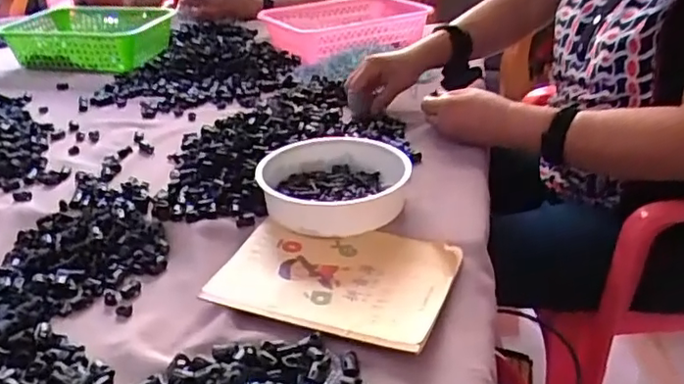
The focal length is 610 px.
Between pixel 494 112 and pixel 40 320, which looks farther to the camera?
pixel 494 112

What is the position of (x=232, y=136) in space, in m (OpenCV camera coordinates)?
(-0.135, -0.068, 0.752)

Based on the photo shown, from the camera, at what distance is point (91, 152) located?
0.811 metres

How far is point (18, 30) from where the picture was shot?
1.086 meters

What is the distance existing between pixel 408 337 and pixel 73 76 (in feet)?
2.867

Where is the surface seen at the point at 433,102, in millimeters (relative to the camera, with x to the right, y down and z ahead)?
(118, -115, 782)

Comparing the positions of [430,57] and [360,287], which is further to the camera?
[430,57]

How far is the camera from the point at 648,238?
0.724 metres

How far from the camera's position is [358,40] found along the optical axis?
45.97 inches

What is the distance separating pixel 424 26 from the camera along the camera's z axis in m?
1.336

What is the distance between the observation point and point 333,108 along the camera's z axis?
0.904 m

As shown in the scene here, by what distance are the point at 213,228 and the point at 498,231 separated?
1.265 ft

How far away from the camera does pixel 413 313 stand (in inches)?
20.63

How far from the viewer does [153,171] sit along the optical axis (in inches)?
29.59

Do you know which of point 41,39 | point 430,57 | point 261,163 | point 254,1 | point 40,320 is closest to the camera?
point 40,320

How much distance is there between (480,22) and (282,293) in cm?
64.5

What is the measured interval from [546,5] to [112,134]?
777 millimetres

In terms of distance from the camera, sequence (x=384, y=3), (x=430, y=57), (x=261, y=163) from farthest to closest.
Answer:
(x=384, y=3) → (x=430, y=57) → (x=261, y=163)

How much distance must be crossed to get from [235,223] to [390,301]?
0.650 feet

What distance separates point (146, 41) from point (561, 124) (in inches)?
30.92

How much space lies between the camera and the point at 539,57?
7.852 ft

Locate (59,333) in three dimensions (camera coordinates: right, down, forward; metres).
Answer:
(-0.242, 0.121, 0.521)
